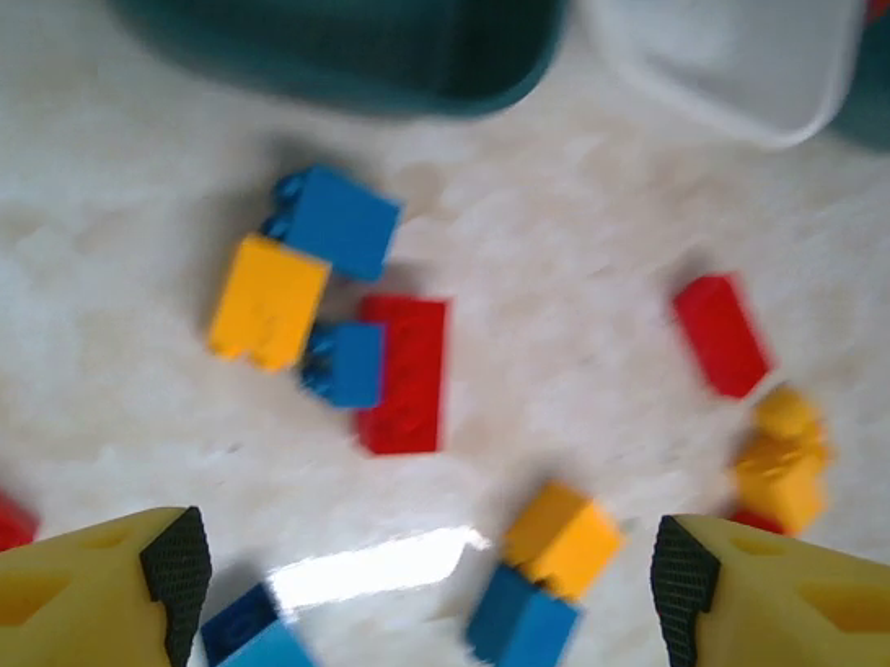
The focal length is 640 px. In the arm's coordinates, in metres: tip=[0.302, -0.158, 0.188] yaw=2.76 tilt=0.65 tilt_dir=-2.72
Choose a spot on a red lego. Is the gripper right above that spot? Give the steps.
Red lego: pixel (405, 372)
Spot straight below the gripper: (218, 395)
Gap right in the picture ~ 0.068 m
Gap up in the picture ~ 0.008 m
Picture right, in the arm's axes = (cos(yaw), sin(yaw)) = (cos(2.76), sin(2.76)) = (-0.928, 0.372)
Picture up, in the arm's axes = (-sin(yaw), cos(yaw)) = (-0.372, -0.928)
Move = gap right * picture right + gap up * picture up = 0.068 * (-0.928, 0.372) + 0.008 * (-0.372, -0.928) = (-0.066, 0.018) m
Target = tip + move = (0.302, -0.158) + (-0.066, 0.018) = (0.236, -0.140) m
Length of the move = sqrt((-0.066)**2 + 0.018**2) = 0.068 m
Lined up (within 0.02 m)? 0.068 >= 0.02, so no
